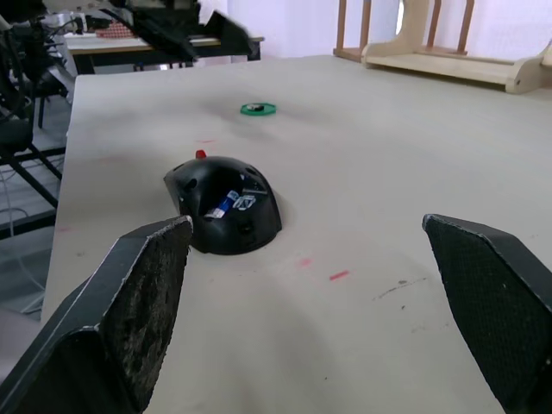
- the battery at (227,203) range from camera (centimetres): 20.1
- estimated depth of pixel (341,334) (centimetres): 14.7
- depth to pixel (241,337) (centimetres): 14.6
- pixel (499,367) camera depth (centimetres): 7.0
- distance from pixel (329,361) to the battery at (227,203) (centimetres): 10.5
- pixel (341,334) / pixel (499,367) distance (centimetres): 8.3
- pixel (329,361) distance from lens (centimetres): 13.5
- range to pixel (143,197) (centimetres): 25.7
